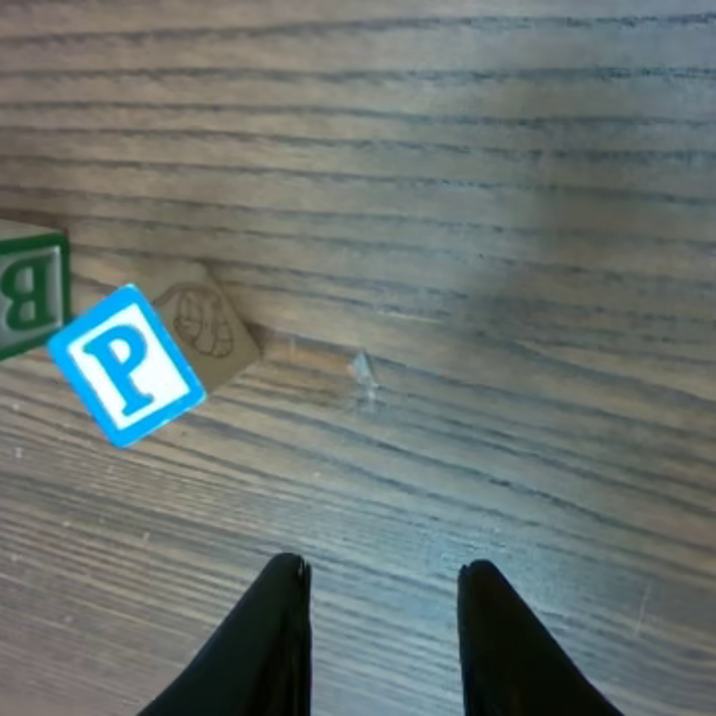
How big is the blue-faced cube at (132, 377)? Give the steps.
Physical size ≈ 3.0 cm
Edges: (88, 311), (165, 425)
Size in pixels = sqrt((165 - 88)^2 + (425 - 311)^2) = 138 px
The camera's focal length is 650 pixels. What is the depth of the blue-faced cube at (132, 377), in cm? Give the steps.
Depth = focal length * physical size / size in pixels = 650 * 3.0 / 138 = 14.1 cm
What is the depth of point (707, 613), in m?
0.16
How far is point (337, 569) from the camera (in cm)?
18.4
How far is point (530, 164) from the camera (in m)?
0.14
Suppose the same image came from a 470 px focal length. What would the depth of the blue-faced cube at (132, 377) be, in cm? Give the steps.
Depth = focal length * physical size / size in pixels = 470 * 3.0 / 138 = 10.2 cm
